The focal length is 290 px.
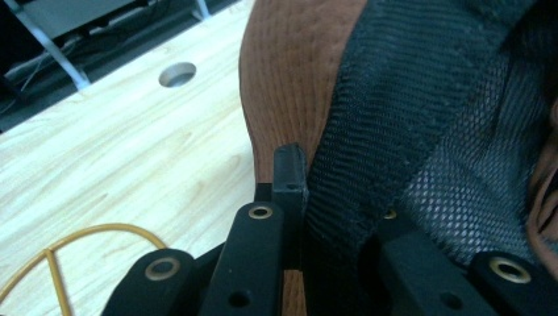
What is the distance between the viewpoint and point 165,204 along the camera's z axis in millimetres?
255

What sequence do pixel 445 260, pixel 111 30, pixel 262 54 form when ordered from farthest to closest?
pixel 111 30
pixel 262 54
pixel 445 260

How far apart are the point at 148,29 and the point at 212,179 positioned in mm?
1785

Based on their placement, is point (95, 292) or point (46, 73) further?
point (46, 73)

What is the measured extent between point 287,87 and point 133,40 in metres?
1.870

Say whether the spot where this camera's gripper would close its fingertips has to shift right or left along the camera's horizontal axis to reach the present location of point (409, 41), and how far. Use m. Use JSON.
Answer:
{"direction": "right", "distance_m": 0.023}

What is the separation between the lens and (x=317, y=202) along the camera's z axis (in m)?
0.081

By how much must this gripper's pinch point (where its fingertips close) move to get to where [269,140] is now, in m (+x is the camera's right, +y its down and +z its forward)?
(-0.014, -0.016, 0.015)

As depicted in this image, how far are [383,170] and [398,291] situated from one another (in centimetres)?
2.6

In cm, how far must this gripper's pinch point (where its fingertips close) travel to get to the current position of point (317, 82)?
3.8

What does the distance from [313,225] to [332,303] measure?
20 mm

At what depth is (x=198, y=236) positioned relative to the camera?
0.764 ft

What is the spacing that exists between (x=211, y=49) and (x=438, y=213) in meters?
0.372

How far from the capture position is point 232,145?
283 mm

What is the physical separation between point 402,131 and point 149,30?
1.954m

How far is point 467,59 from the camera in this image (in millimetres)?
61

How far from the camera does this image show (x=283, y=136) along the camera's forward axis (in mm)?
117

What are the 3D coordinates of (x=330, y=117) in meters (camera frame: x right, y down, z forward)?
(0.016, -0.012, 0.086)

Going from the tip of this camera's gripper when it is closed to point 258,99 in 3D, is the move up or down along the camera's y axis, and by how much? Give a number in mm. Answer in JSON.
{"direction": "up", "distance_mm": 35}

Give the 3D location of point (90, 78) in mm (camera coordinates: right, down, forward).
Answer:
(-985, -417, 1477)

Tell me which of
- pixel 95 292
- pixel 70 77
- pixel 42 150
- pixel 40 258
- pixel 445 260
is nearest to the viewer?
pixel 445 260

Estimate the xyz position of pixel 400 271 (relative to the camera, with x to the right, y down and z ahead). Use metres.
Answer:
(0.024, 0.022, 0.056)

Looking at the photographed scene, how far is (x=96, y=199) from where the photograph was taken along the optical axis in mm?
270

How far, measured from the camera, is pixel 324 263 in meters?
0.076

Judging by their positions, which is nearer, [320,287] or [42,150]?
[320,287]

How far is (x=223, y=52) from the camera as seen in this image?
0.382 meters

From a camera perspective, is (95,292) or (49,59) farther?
(49,59)
